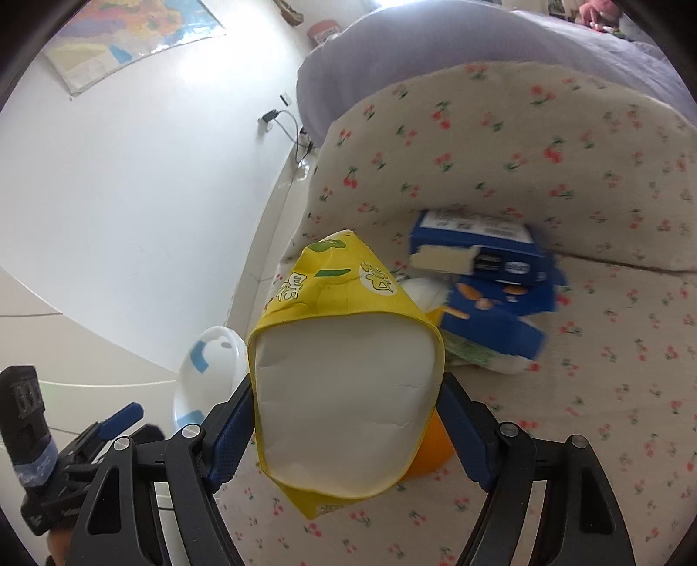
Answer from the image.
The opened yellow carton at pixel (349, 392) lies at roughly 90 mm from the camera.
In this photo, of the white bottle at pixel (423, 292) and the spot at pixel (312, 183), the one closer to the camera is the white bottle at pixel (423, 292).
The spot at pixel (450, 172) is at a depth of 154 mm.
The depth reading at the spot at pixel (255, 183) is 927 mm.
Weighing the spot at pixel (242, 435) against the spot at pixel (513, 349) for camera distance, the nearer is the spot at pixel (242, 435).
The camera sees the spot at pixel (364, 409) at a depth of 90 mm.
